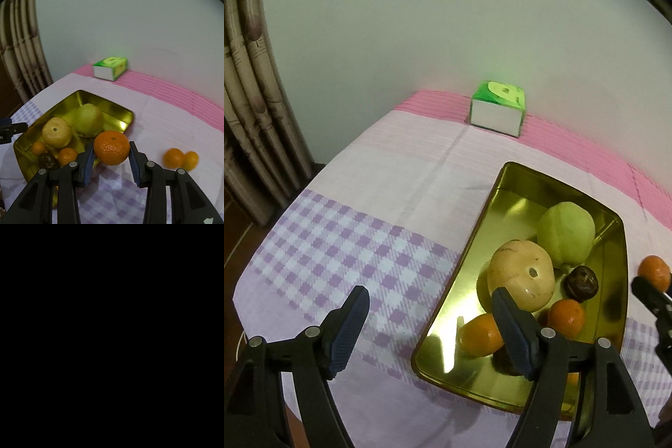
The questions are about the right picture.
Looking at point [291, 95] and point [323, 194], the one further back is point [291, 95].
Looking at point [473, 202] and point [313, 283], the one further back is point [473, 202].
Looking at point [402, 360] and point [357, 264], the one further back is point [357, 264].
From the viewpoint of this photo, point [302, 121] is 69.9 centimetres away.
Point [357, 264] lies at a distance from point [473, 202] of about 15.3 centimetres.
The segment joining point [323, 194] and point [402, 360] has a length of 22.7 centimetres.
